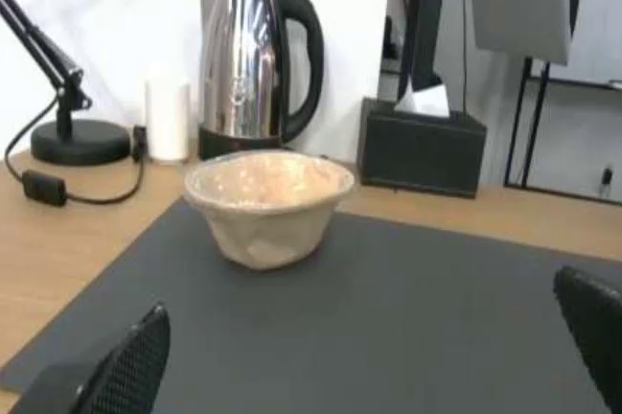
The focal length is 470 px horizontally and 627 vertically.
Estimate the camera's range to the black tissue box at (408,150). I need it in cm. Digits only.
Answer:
77.2
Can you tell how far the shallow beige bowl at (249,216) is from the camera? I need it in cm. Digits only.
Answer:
43.4
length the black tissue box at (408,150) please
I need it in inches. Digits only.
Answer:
8.1
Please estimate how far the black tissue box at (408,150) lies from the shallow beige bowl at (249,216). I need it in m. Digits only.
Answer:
0.412
